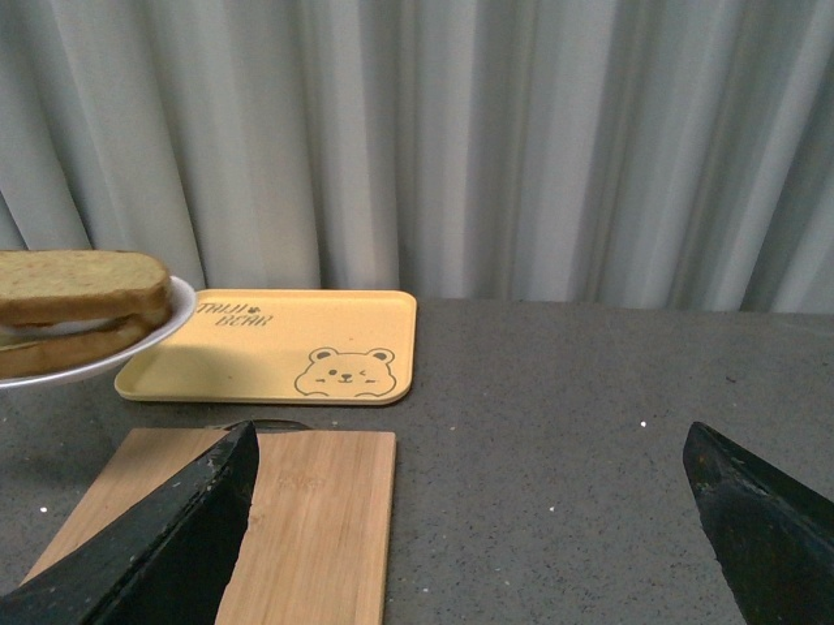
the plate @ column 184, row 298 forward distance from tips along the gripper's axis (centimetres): 32
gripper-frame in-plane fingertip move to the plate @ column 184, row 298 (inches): left by 8 / down by 5
